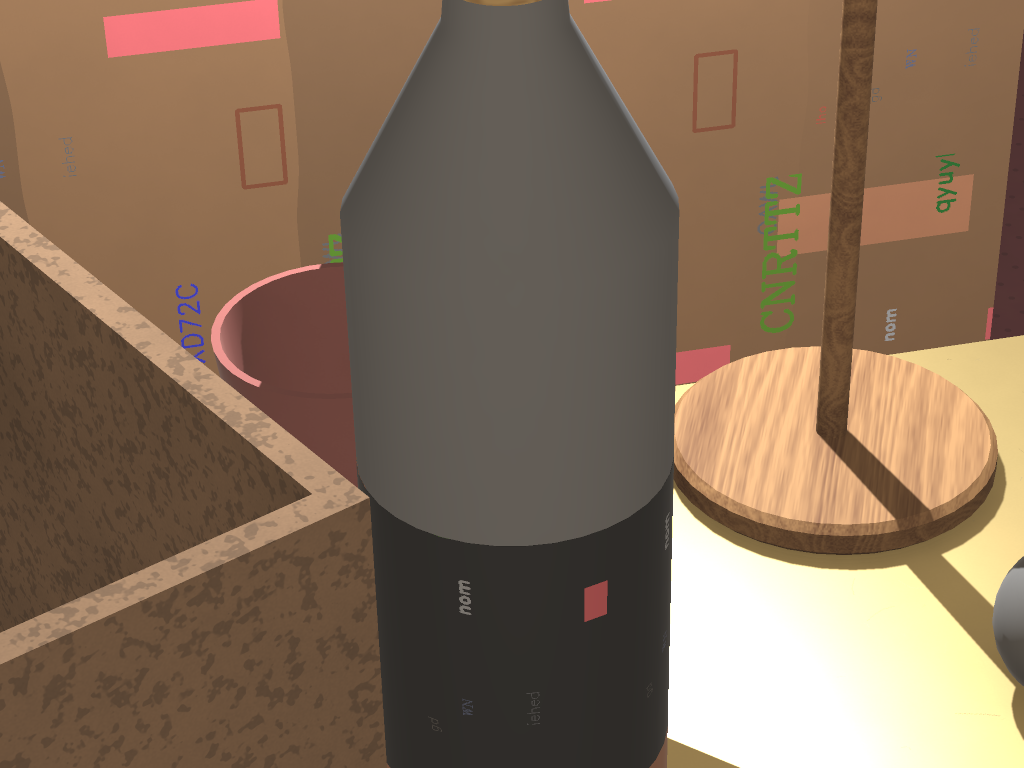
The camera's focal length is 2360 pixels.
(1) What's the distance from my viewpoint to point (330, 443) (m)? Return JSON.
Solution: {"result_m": 0.770}
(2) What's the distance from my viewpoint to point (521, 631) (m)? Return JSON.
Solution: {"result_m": 0.633}
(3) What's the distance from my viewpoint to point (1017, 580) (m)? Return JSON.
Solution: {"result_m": 0.776}
